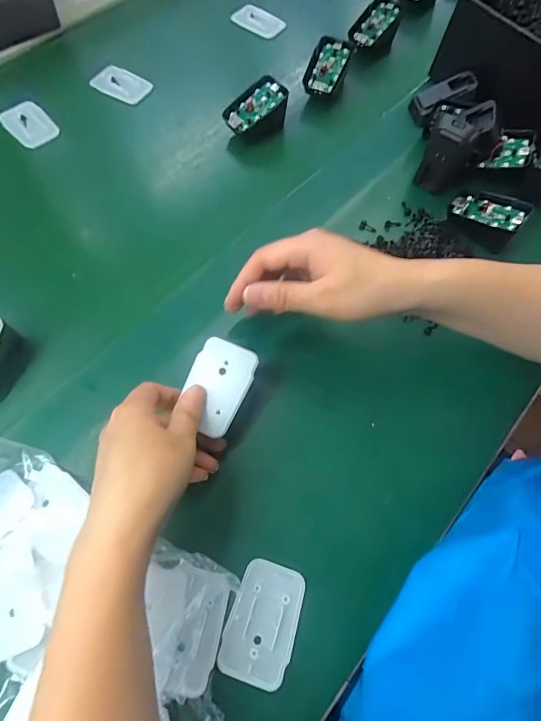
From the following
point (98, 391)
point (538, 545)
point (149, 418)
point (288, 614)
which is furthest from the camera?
point (98, 391)

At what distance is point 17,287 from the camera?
823 mm

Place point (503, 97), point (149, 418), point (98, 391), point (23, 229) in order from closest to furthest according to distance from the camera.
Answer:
point (149, 418), point (98, 391), point (503, 97), point (23, 229)

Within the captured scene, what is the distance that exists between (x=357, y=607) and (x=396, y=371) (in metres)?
0.18

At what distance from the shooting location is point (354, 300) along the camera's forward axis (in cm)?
26.6

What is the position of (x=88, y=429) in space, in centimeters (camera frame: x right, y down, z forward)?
(-15.0, 5.7, 33.1)

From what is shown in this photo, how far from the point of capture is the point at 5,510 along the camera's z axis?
28.0 centimetres

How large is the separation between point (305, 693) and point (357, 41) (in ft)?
2.20

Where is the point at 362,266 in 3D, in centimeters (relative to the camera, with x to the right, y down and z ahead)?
(6.1, -6.2, 26.6)

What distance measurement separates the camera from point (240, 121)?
43.4 cm

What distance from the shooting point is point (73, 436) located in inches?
12.87

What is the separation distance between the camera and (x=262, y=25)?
52.7 cm

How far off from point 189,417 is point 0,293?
2.451ft

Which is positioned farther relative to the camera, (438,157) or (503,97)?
(503,97)

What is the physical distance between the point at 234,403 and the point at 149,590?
133 millimetres

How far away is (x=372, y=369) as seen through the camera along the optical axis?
1.148 ft

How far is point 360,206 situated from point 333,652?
38.7 centimetres

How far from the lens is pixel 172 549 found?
278mm

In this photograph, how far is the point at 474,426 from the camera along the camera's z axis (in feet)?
1.05

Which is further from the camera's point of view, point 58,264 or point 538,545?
point 58,264

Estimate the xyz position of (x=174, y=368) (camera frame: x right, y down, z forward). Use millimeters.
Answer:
(-84, 7, 352)

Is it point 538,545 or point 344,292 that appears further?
point 344,292

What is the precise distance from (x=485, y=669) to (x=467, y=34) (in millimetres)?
554
